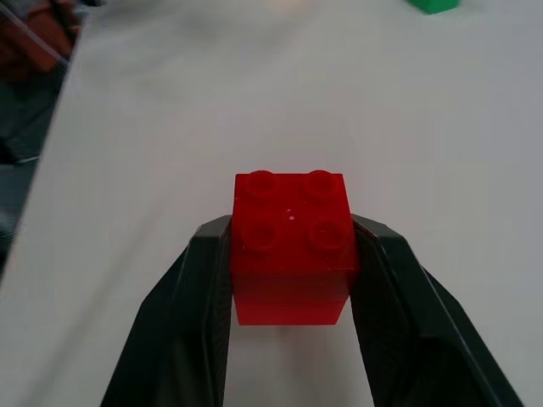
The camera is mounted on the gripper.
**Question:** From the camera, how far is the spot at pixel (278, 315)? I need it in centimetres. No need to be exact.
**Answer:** 10

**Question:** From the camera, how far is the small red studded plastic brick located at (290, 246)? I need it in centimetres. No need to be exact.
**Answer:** 8

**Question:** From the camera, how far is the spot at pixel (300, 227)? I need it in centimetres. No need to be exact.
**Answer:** 8

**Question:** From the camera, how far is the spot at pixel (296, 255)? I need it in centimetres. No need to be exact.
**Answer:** 8

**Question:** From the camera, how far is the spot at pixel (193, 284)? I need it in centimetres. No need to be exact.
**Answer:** 6

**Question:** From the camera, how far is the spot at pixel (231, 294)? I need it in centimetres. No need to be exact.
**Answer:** 8

